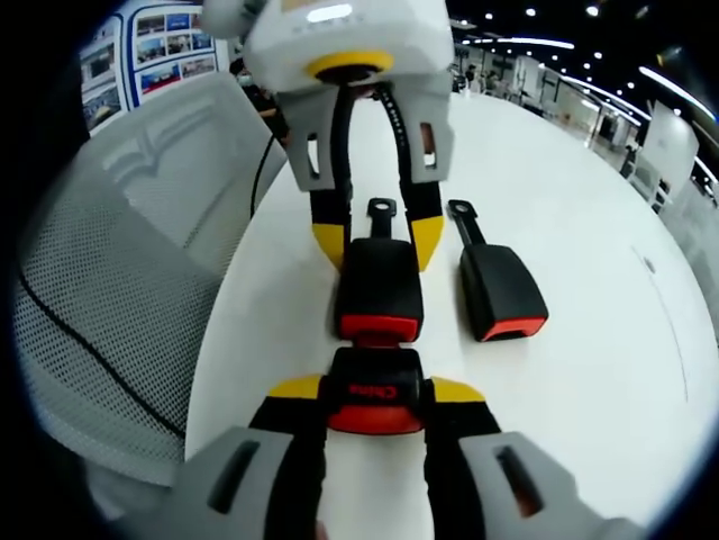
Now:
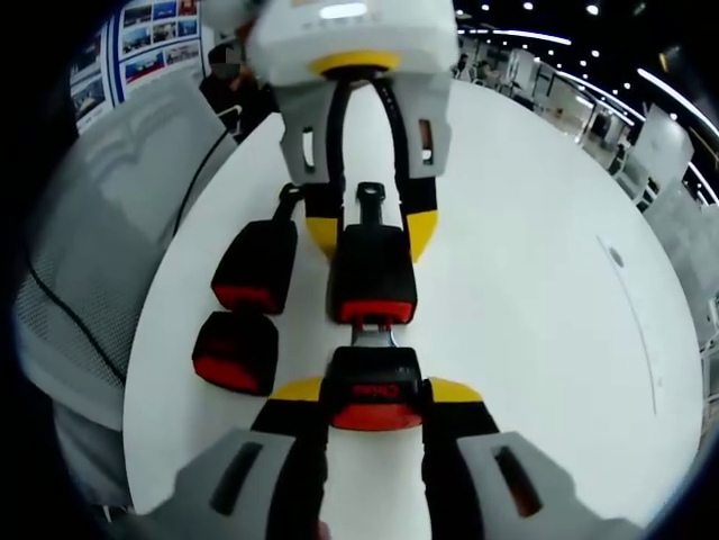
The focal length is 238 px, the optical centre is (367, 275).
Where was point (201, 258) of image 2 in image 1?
[284, 278]
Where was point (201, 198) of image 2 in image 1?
[262, 209]
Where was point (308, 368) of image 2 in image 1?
hidden
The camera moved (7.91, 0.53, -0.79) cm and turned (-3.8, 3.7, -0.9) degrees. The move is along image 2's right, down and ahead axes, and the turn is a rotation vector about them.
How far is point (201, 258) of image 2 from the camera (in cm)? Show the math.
Match in image 1: (284, 278)
Lens distortion: too large to triangulate
Estimated depth ≈ 18.6 cm
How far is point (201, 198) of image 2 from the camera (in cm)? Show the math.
Match in image 1: (262, 209)
Lens distortion: too large to triangulate
Estimated depth ≈ 24.0 cm
